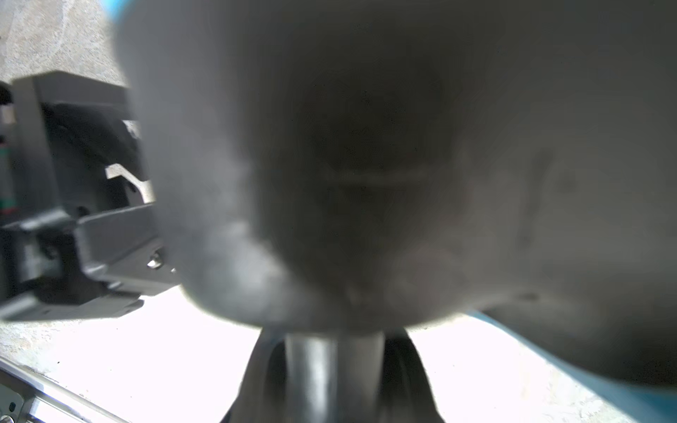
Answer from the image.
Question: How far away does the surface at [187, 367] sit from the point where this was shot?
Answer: ~25.2 centimeters

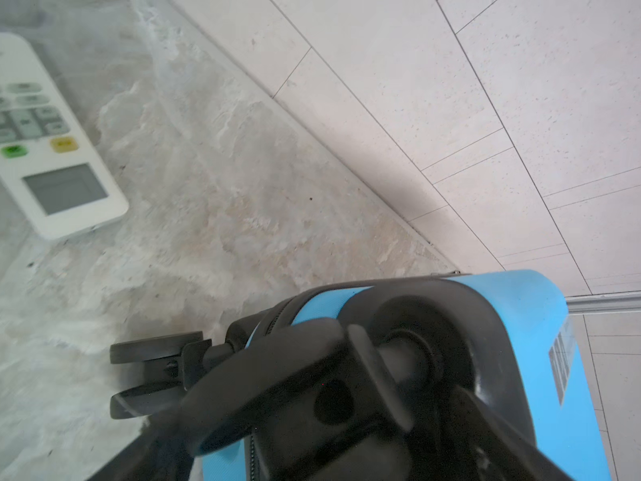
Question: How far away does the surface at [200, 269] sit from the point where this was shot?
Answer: ~25.3 centimeters

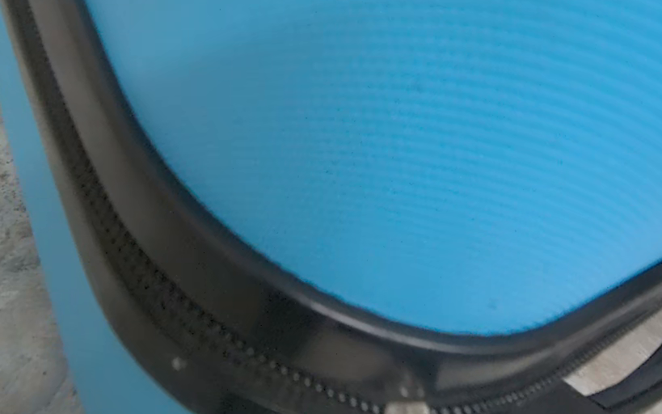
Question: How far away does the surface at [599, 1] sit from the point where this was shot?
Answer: ~5.3 centimeters

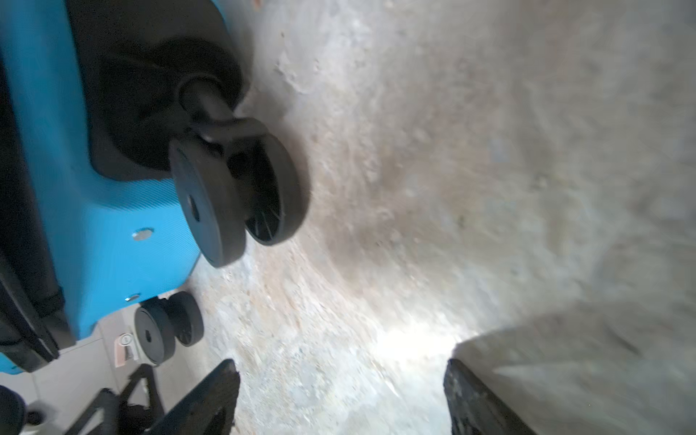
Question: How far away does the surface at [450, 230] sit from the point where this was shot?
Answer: ~8.8 centimeters

